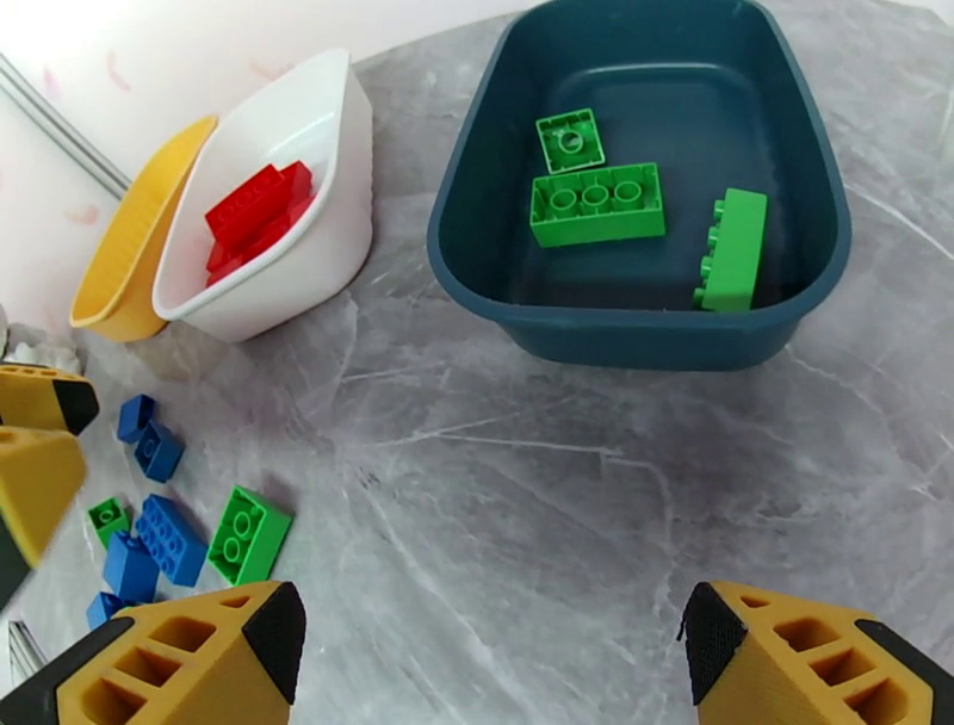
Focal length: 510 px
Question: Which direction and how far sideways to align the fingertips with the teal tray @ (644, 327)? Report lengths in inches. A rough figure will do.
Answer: Estimate: 2 inches to the right.

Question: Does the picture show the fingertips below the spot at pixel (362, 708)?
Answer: No.

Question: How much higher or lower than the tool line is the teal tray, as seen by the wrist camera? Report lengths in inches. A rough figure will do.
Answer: Target offset 1 inch up.

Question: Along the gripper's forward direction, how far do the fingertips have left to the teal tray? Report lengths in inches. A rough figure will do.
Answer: It's 3 inches.

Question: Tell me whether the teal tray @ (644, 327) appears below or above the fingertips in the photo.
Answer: The teal tray @ (644, 327) appears above the fingertips in the photo.

